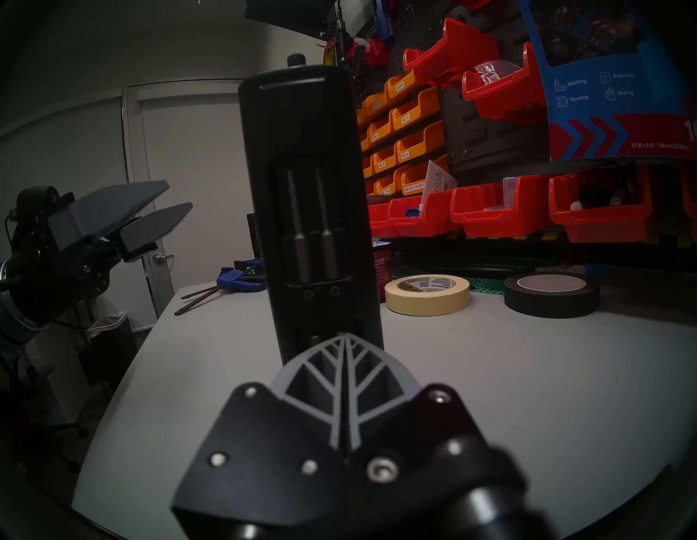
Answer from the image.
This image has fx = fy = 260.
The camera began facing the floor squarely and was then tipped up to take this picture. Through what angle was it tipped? 80 degrees.
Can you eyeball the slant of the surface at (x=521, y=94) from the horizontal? 41 degrees.
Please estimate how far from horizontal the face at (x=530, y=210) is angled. 84 degrees.
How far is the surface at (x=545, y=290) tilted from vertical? 89 degrees.
